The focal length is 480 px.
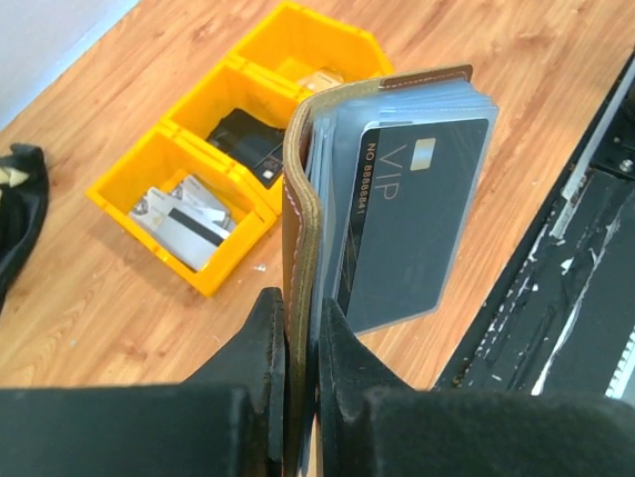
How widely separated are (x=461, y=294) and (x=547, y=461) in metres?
0.50

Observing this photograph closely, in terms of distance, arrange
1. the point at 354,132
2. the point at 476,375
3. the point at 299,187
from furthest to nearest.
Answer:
1. the point at 476,375
2. the point at 354,132
3. the point at 299,187

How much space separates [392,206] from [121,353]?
460mm

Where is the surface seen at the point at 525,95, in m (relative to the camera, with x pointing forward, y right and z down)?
(0.609, 0.263, -0.181)

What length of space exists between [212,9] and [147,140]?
0.33m

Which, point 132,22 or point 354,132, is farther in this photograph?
point 132,22

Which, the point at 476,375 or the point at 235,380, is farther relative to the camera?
the point at 476,375

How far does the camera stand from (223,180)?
1.753ft

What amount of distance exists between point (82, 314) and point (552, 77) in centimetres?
64.9

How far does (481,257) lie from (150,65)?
0.55 m

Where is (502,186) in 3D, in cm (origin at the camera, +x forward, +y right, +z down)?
(55.7, 21.3, -6.0)

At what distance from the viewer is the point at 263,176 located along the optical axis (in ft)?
1.91

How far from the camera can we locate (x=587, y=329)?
18.68 inches

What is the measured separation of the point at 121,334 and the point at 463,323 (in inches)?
14.75

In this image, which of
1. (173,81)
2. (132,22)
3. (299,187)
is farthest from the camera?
(132,22)

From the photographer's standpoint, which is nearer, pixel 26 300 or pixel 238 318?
pixel 238 318

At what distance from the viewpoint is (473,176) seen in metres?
0.17

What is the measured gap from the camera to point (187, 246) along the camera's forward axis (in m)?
0.56

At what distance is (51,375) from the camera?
1.721ft

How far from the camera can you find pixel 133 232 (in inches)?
19.67

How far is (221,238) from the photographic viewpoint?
0.55m

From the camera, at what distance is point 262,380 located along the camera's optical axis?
0.08 metres

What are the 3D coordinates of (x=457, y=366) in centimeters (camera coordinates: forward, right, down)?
(47.9, 14.0, 12.7)
